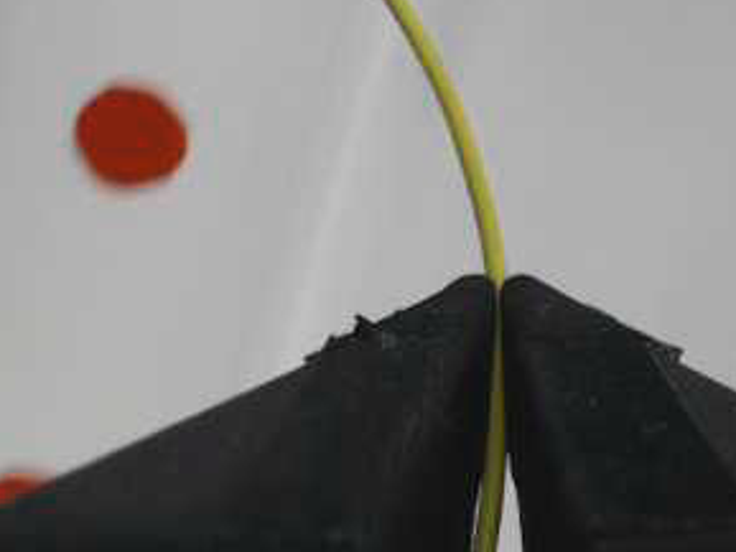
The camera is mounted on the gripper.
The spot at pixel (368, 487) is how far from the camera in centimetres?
8.5
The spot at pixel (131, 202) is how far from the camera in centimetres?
25.5
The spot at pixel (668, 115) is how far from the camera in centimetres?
27.3
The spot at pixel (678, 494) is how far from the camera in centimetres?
8.7
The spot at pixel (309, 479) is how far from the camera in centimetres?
8.6
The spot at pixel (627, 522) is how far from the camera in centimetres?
8.4
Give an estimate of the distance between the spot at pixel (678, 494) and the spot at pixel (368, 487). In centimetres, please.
1.7
